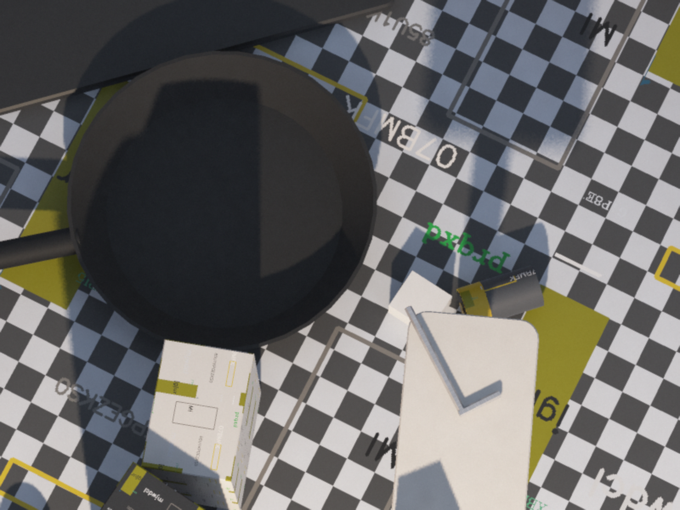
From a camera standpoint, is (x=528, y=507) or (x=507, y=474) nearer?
(x=507, y=474)

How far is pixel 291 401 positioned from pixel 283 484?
0.212ft

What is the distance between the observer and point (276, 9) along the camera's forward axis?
6.769ft

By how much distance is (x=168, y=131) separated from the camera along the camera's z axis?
6.722 ft

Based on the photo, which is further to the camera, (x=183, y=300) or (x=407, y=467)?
(x=183, y=300)

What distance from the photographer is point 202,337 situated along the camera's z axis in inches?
78.26

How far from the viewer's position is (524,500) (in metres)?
1.73

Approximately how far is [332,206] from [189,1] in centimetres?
20.3

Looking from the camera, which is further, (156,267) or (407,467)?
(156,267)

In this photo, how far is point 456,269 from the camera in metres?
2.03

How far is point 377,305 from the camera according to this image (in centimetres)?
202.1

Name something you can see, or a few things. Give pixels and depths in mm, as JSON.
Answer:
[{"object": "pan", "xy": [217, 201], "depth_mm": 2036}, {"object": "box", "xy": [203, 422], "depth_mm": 1834}]

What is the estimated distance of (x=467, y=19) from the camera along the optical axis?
6.803ft

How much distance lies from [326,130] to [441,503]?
0.41 m

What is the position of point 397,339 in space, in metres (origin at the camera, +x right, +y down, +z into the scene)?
(0.045, 0.066, 2.015)

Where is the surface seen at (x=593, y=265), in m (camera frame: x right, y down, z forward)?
(0.199, 0.008, 2.028)

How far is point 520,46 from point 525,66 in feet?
0.06

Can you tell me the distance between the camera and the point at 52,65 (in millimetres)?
2053
